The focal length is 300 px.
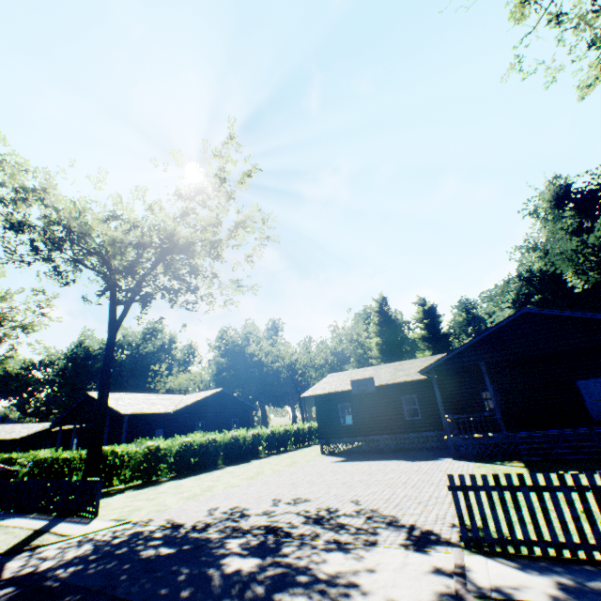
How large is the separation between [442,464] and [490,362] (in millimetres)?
5806

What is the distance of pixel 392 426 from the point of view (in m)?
21.5

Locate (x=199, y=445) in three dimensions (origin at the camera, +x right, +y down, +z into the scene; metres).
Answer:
(-7.60, 10.92, 22.62)

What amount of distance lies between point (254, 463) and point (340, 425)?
7.09m

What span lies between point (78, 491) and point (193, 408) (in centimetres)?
1798

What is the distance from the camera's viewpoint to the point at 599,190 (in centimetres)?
2830

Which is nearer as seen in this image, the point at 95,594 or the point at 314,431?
the point at 95,594

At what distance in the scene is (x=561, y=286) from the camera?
29.6m

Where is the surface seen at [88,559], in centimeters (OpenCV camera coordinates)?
(-493, 602, 700)

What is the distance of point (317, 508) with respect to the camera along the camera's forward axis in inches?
367

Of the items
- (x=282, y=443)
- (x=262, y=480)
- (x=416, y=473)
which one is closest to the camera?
(x=416, y=473)

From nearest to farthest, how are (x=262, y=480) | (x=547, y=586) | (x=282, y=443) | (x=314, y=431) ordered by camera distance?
1. (x=547, y=586)
2. (x=262, y=480)
3. (x=282, y=443)
4. (x=314, y=431)

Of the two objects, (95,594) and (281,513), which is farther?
(281,513)

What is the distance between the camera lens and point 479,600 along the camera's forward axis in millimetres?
4000

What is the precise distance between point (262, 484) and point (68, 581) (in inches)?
361

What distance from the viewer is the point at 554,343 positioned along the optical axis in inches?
568

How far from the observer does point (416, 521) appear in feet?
24.2

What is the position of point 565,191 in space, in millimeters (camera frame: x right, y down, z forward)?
(24981, -10302, 28297)

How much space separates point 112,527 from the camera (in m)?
9.41

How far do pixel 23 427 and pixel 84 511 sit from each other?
179 feet

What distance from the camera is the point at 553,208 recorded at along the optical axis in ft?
96.4

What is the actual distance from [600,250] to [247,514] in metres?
30.7

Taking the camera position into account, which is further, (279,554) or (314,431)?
(314,431)
